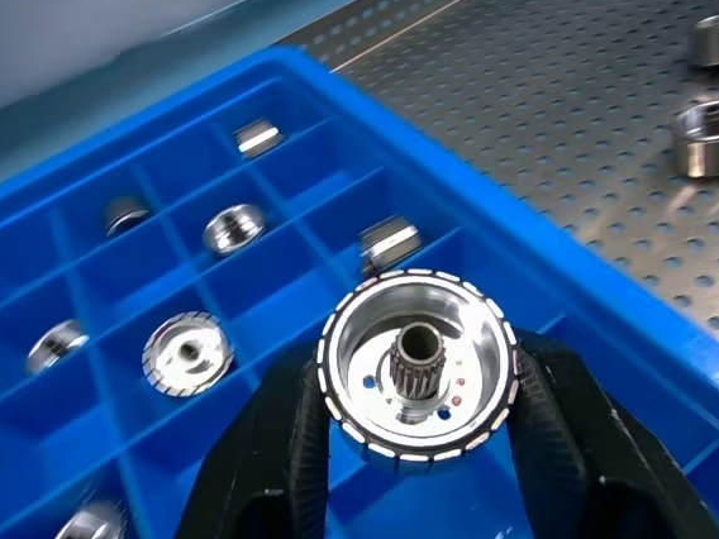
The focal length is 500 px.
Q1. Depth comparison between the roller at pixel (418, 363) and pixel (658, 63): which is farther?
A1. pixel (658, 63)

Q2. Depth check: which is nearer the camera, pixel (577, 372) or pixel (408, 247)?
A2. pixel (577, 372)

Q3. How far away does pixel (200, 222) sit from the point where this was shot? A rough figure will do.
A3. 27 cm

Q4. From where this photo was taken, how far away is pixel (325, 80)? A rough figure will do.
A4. 28 cm

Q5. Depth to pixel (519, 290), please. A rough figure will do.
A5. 19 cm

